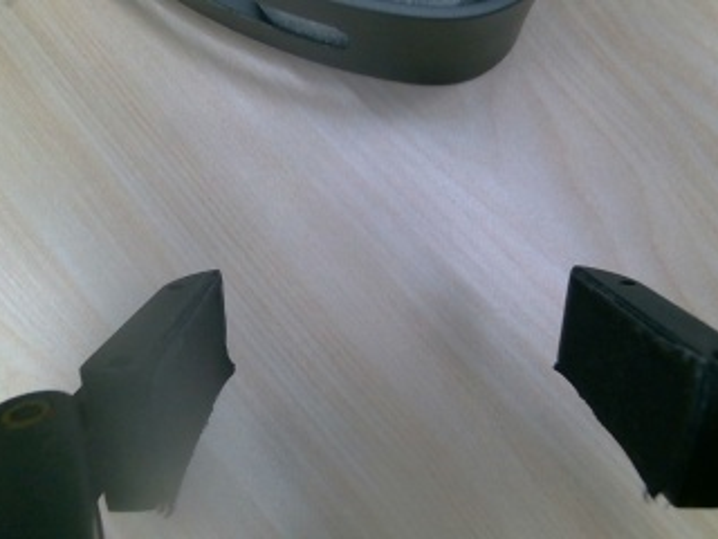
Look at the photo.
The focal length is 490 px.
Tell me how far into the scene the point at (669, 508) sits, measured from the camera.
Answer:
About 15.1 cm.
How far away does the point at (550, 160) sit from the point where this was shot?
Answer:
The depth is 15.4 cm.
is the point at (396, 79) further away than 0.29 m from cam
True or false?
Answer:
false
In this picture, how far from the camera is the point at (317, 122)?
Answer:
Close to 15.6 cm.
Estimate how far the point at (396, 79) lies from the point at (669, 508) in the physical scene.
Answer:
roughly 15.8 cm
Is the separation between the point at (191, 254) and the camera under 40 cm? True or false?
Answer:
true
